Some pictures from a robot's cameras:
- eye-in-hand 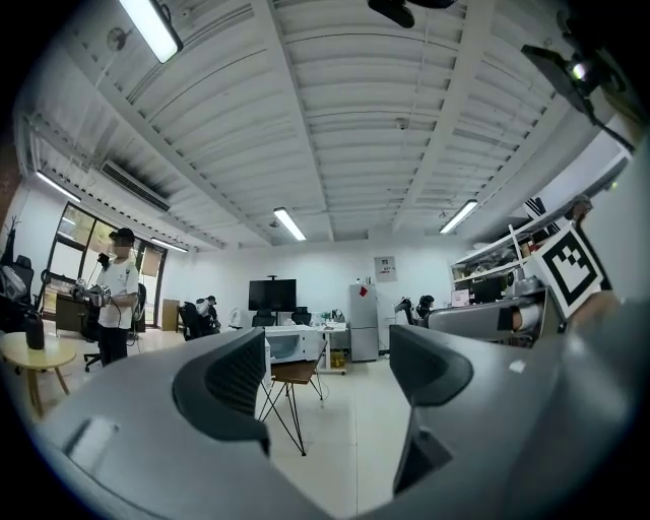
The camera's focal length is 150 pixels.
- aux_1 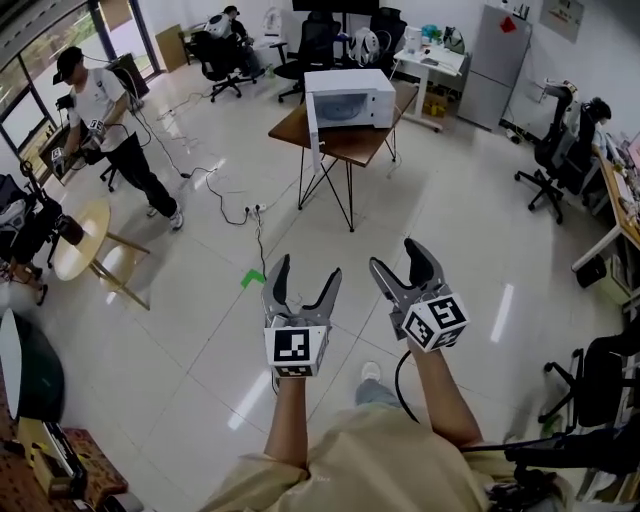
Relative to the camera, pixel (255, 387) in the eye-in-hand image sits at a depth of 62 millimeters.
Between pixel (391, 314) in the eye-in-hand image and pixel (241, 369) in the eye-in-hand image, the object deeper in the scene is pixel (391, 314) in the eye-in-hand image.
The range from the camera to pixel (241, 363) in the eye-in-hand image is 55 millimeters.
